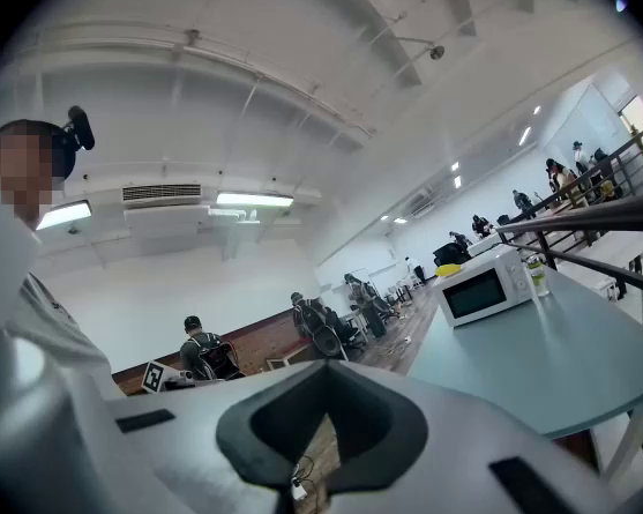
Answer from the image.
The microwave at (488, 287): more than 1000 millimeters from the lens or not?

no

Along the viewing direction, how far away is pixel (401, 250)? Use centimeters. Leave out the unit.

651.0

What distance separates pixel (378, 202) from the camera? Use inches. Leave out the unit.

114.7

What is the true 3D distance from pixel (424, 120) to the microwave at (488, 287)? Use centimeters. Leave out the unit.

294.9

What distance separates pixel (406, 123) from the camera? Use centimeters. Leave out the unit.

234.2

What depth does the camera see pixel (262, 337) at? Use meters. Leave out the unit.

2.892

